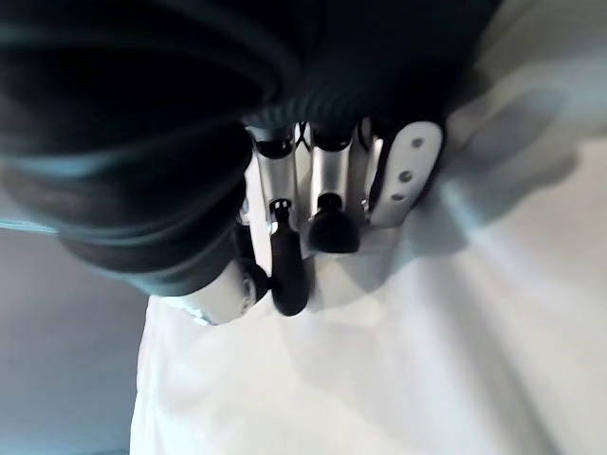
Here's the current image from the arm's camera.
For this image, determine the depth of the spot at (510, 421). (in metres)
Around 0.082 metres.
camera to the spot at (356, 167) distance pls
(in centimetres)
Around 12.5 centimetres.
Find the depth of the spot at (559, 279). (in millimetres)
Around 76 millimetres.
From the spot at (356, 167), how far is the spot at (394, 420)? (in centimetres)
Around 9.9 centimetres.
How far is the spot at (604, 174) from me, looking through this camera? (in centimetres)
Around 7.1 centimetres.
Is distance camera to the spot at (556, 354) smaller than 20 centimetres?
Yes.
